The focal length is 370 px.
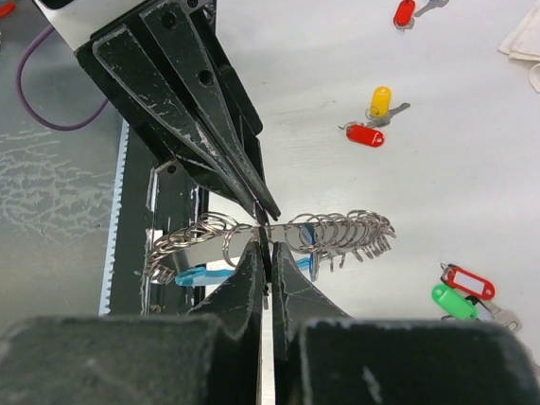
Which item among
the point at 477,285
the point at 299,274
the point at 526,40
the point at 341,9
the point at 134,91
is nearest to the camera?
the point at 299,274

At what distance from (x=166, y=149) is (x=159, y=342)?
22.1 cm

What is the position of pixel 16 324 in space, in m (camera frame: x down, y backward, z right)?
(0.160, -0.483, -0.334)

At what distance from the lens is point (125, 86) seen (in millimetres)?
187

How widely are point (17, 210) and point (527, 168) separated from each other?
685 millimetres

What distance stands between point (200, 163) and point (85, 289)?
351 millimetres

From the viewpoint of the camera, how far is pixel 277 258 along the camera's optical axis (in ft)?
0.397

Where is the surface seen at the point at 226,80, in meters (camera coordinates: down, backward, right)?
(-0.074, -0.226, -0.026)

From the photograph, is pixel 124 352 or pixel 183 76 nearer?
pixel 124 352

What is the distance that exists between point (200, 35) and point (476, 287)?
0.358m

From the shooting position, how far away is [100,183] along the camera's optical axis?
53.2cm

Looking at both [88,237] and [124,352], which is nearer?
[124,352]

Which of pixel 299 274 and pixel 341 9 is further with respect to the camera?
pixel 341 9

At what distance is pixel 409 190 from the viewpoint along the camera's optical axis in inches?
17.23

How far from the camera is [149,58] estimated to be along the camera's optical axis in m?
0.195

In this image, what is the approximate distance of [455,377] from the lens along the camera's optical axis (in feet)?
0.103

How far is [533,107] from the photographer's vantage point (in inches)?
17.31

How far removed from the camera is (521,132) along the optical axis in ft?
1.419

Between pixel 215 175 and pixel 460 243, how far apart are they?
0.310 m

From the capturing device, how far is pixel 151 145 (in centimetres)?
23.9

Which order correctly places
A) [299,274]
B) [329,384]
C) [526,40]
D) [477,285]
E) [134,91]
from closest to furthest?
1. [329,384]
2. [299,274]
3. [134,91]
4. [477,285]
5. [526,40]

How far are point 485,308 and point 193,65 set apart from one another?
369mm

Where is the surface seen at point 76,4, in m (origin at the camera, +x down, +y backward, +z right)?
(-0.100, -0.187, -0.098)
